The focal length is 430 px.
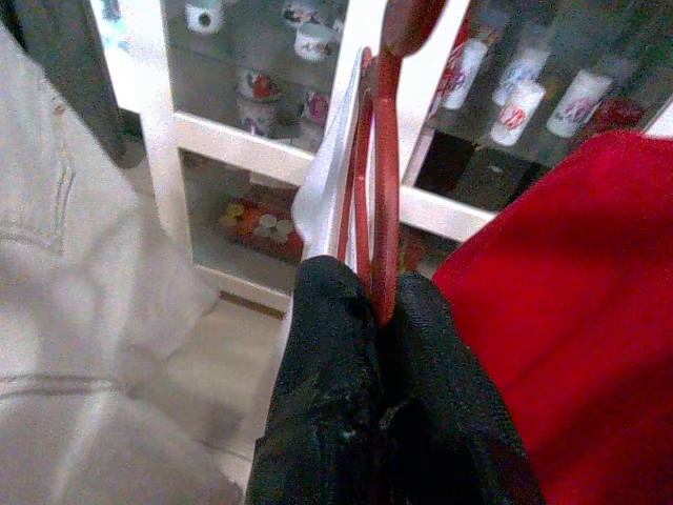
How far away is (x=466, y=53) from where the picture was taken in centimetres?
60.7

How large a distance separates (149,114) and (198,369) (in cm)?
51.4

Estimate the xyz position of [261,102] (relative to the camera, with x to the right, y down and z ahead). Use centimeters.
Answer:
(-12.7, -24.1, 70.0)

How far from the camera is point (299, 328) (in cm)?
7.0

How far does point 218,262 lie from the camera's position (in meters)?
0.973

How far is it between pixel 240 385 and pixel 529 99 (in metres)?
0.752

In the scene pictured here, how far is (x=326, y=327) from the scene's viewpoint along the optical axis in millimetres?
68

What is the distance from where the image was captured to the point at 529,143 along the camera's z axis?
2.220 feet

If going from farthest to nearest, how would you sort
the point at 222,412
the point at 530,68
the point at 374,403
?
the point at 222,412, the point at 530,68, the point at 374,403

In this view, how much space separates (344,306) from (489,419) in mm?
27

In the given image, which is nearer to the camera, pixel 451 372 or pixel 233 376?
pixel 451 372

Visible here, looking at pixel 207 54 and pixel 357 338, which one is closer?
pixel 357 338

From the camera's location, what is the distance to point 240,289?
985 millimetres

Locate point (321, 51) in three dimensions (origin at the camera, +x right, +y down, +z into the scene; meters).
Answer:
(-0.025, -0.296, 0.633)

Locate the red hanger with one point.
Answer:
(381, 179)

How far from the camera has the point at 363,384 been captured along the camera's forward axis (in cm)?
6.2

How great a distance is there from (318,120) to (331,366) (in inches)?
25.84

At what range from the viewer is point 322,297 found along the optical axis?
0.238 feet
